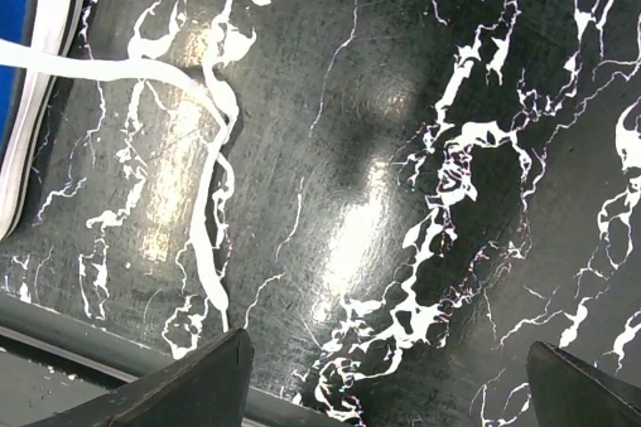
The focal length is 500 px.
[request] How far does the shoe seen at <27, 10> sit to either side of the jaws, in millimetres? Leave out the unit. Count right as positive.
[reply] -169
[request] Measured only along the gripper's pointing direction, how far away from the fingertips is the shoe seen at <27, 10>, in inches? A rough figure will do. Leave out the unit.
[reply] 7
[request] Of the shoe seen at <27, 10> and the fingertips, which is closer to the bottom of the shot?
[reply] the fingertips
